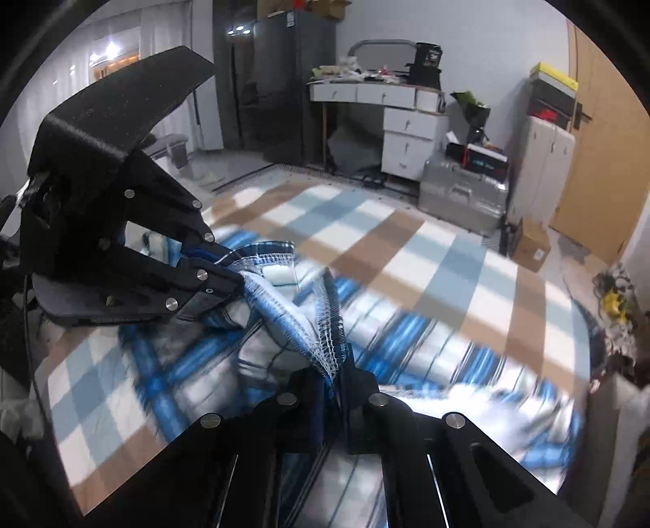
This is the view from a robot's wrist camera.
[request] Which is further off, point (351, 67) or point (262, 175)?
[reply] Point (262, 175)
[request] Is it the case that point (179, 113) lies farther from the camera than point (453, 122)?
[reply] Yep
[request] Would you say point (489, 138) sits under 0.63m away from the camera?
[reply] Nope
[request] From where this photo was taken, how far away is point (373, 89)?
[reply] 1.22m
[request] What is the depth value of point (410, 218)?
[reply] 0.48m
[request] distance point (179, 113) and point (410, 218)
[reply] 2.63m
